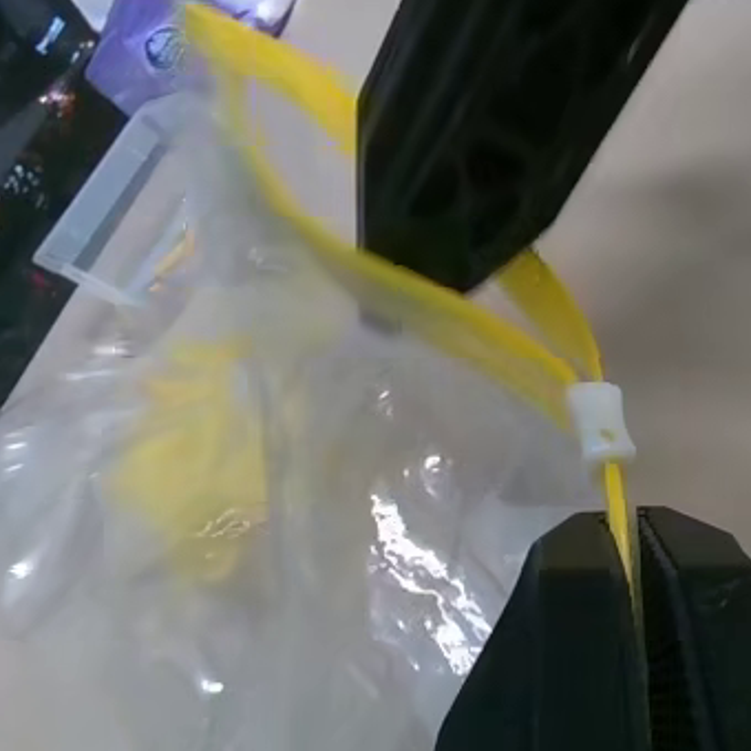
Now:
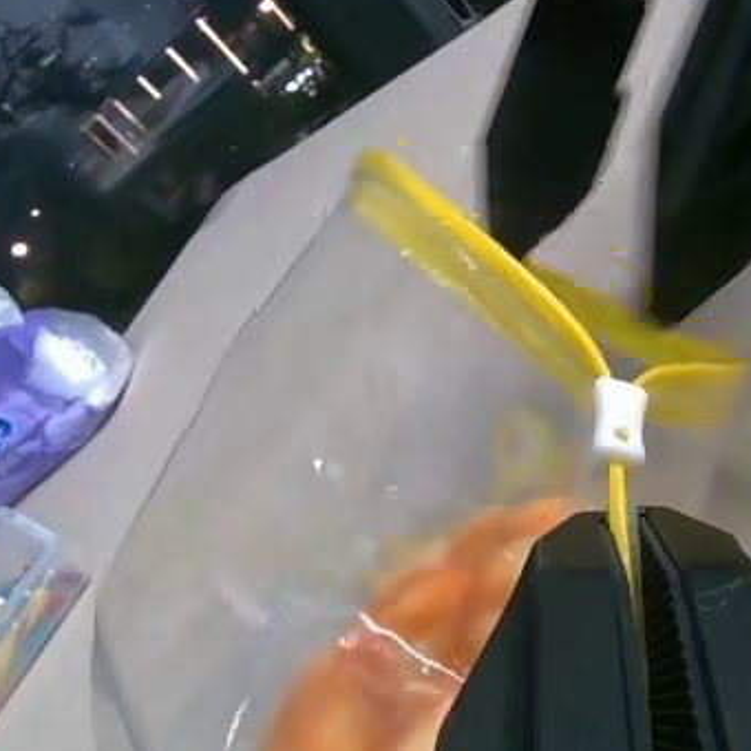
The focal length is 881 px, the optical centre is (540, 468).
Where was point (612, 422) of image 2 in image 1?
moved
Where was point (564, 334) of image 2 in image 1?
moved
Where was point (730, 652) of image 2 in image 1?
on the gripper
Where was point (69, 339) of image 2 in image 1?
out of view
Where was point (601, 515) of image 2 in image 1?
on the gripper
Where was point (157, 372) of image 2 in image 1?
out of view
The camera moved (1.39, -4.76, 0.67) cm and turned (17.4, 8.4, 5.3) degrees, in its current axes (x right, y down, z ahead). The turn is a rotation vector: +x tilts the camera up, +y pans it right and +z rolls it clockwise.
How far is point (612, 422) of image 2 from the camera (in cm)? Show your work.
Match in image 1: it moved, so can't triangulate
Estimated depth: about 10.4 cm
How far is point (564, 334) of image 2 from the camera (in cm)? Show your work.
Match in image 1: it moved, so can't triangulate
Estimated depth: about 12.2 cm
